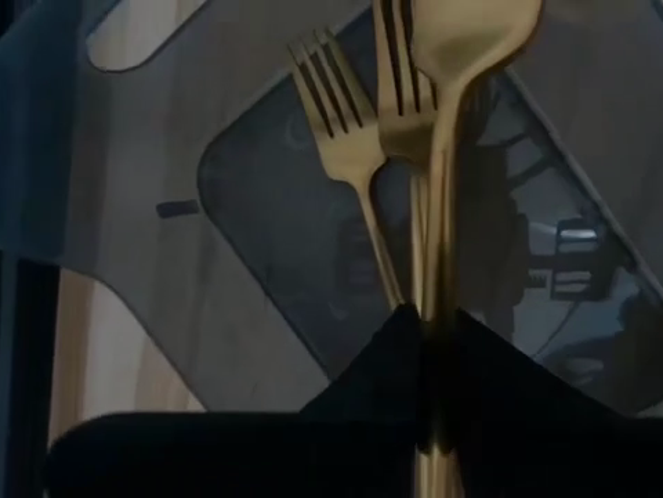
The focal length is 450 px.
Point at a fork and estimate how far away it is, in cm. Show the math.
Pixel: (343, 122)
Opposite edges: (330, 177), (386, 158)
Size in the image = √((386 − 330)² + (177 − 158)²) = 59 px
Physical size ≈ 2.1 cm
Distance = focal length × physical size / size in the image = 450 × 2.1 / 59 = 16.0 cm
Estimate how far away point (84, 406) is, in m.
0.201
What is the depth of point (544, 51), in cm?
15.0
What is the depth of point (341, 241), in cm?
16.8
